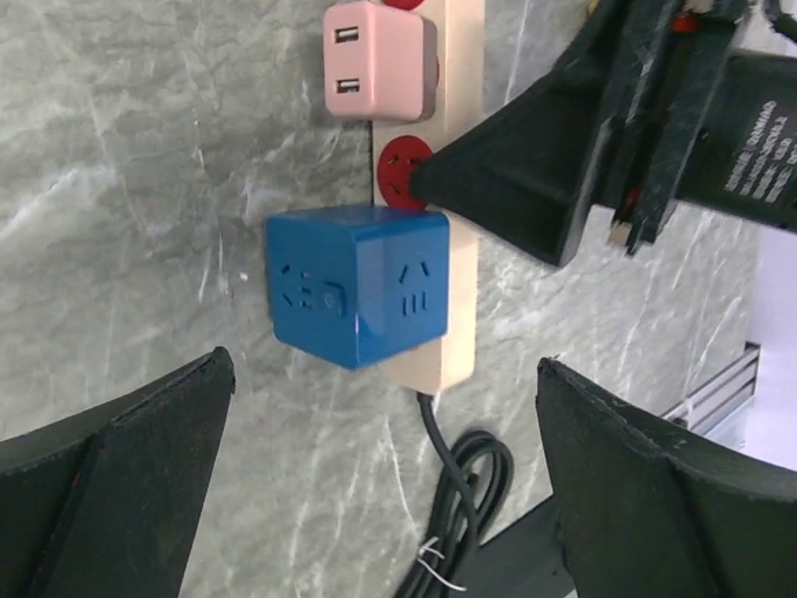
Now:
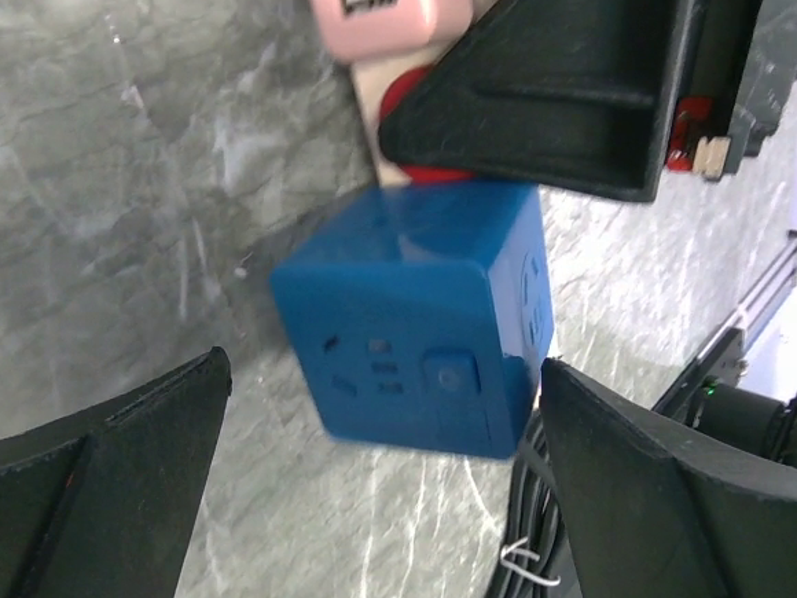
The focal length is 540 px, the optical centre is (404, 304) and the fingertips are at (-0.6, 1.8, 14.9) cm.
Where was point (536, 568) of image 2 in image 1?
[442, 570]
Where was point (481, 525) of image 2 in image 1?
[404, 526]
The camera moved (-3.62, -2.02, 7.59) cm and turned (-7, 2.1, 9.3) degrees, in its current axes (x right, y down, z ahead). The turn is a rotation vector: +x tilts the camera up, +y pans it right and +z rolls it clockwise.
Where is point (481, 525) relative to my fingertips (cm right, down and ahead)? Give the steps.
Same point in image 1: (404, 526)
Lens distortion: small
Without the rotation = (404, 526) rotated by (7, -2.1, -9.3) degrees = (414, 451)
Disparity in y = 451 - 525 = -74 px
Pixels from centre = 451 - 304 = 147 px
Depth = (focal length * move down - pixels from centre * move ahead) / disparity = (540 * (-2.02) - 147 * 7.59) / (-74) = (-1090.8 - 1115.73) / (-74) = -2206.53 / (-74) = 29.8 cm
Right of the camera = (x - centre x) * depth / focal length = (481 - 404) * 29.8 / 540 = 4.2 cm
Down from the camera = (y - centre y) * depth / focal length = (525 - 304) * 29.8 / 540 = 12.2 cm
Offset = (right, down, depth) - fingertips = (4.2, 12.2, 29.8) - (-0.6, 1.8, 14.9) = (4.8, 10.4, 14.9) cm
If I closed now, would that point be between the fingertips? no
